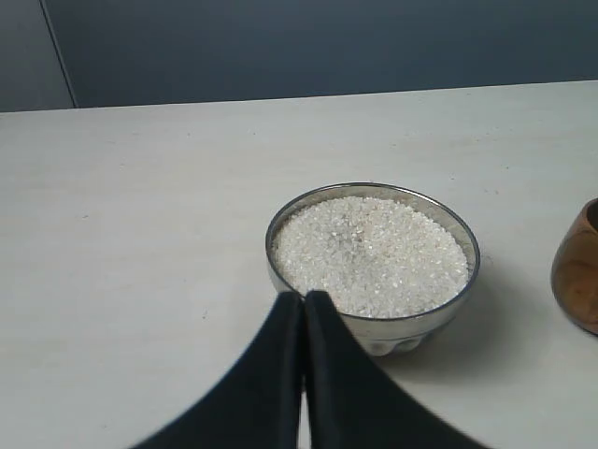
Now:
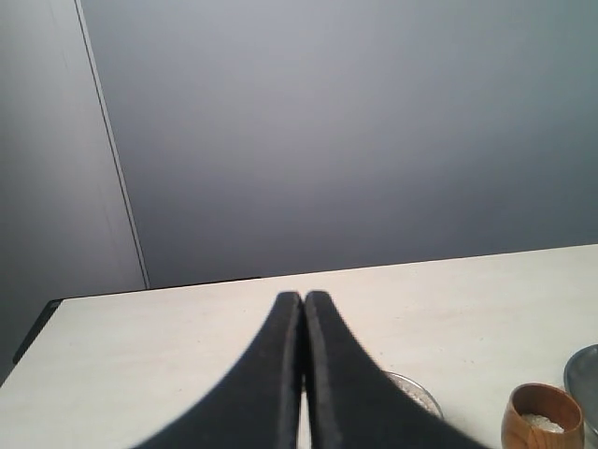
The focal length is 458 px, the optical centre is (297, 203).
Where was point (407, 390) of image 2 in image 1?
[417, 208]
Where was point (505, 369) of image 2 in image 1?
[543, 202]
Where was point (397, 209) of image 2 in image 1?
[398, 38]
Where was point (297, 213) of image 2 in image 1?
[271, 36]
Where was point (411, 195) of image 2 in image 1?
[418, 18]
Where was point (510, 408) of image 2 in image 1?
[583, 227]
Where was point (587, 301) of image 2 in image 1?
out of view
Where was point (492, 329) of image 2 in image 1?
[524, 159]
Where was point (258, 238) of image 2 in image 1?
[220, 69]
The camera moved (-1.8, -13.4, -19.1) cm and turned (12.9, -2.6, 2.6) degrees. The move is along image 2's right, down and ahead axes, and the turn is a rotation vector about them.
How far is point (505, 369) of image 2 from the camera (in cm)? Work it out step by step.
Match in image 1: (543, 202)
Lens distortion: small
Without the rotation = (543, 202) rotated by (-12.9, 2.6, -2.6) degrees = (579, 296)
Shift in x = 579 - 505 = 74 px
Pixels from centre = 579 - 297 = 282 px
Depth = (focal length · move right - pixels from centre · move ahead) / shift = (458 · (-1.8) - 282 · (-19.1)) / 74 = (-824.4 - (-5386.2)) / 74 = 4561.8 / 74 = 61.6 cm
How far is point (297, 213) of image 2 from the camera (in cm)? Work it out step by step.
Match in image 1: (271, 36)
Lens distortion: small
Without the rotation = (271, 36) rotated by (-12.9, 2.6, -2.6) degrees = (288, 147)
Shift in y = 147 - 213 = -66 px
Pixels from centre = 147 - 203 = -56 px
Depth = (focal length · move down - pixels from centre · move ahead) / shift = (458 · (-13.4) - (-56) · (-19.1)) / (-66) = (-6137.2 - 1069.6) / (-66) = -7206.8 / (-66) = 109.2 cm
